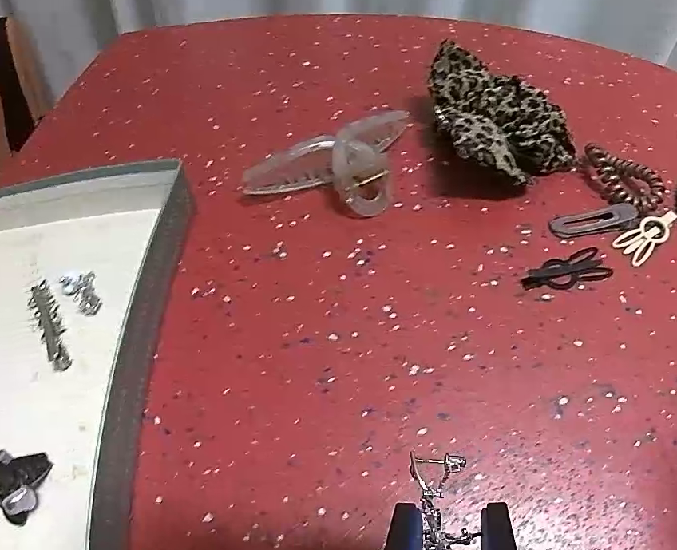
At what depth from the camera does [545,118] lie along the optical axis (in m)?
0.26

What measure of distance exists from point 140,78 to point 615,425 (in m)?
0.45

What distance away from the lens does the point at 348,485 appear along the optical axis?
18.6 centimetres

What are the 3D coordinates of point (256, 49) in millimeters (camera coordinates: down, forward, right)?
(-201, 402, -80)

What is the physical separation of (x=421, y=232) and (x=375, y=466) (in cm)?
12.7

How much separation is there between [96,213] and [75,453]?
5.87 inches

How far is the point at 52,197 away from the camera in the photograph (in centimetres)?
27.7

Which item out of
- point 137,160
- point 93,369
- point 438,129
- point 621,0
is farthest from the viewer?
point 621,0

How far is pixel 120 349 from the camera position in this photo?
0.635ft

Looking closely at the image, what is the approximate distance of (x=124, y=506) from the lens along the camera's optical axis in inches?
7.09

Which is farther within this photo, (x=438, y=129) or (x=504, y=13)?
(x=504, y=13)

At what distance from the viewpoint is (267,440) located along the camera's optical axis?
201 mm

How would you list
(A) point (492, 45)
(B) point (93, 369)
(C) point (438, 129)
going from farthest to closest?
(A) point (492, 45) → (C) point (438, 129) → (B) point (93, 369)

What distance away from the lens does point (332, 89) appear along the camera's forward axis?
0.35 meters

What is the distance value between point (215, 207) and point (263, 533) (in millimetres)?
182

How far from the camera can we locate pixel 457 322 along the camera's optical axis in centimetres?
22.8

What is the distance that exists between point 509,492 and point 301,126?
25.7 centimetres

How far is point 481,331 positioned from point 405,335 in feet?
0.12

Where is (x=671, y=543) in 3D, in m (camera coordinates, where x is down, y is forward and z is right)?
(0.113, 0.155, 0.143)

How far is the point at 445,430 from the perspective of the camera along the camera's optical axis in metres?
0.20

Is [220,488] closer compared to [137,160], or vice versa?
[220,488]

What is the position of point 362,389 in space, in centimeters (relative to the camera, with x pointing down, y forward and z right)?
(4.9, 21.1, 1.0)

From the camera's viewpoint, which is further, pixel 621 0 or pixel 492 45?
pixel 621 0
